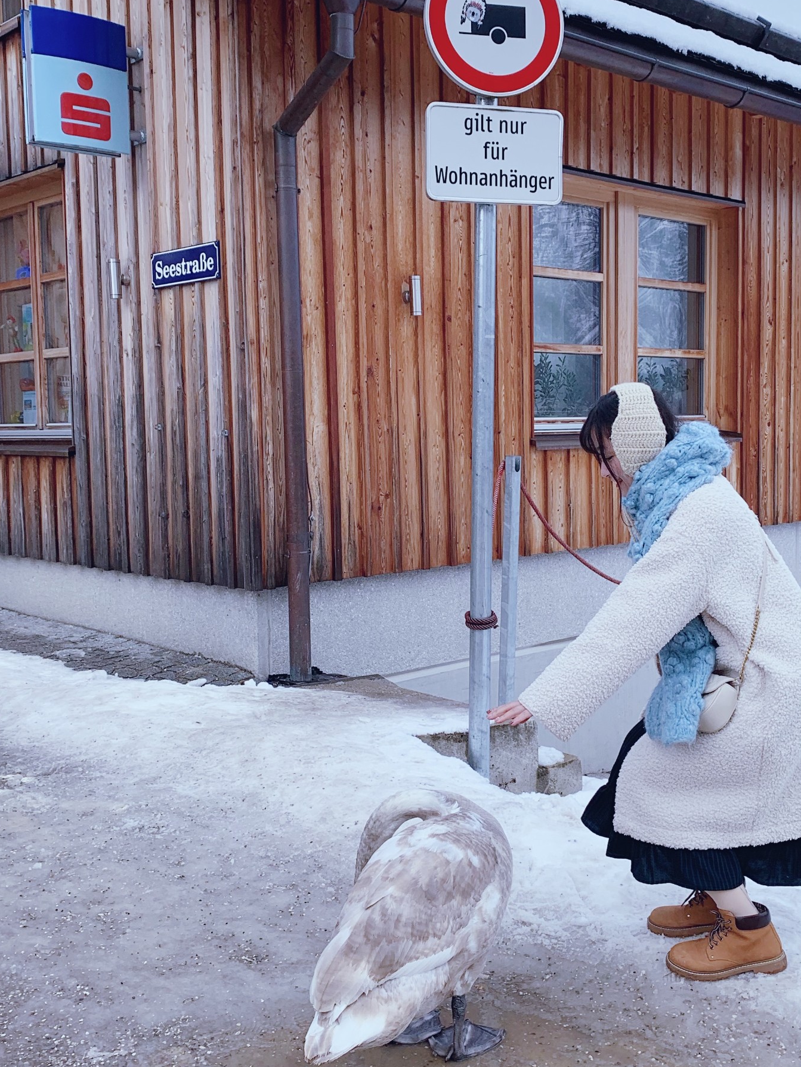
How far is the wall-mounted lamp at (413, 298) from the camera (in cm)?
626.2
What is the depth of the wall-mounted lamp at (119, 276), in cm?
653.9
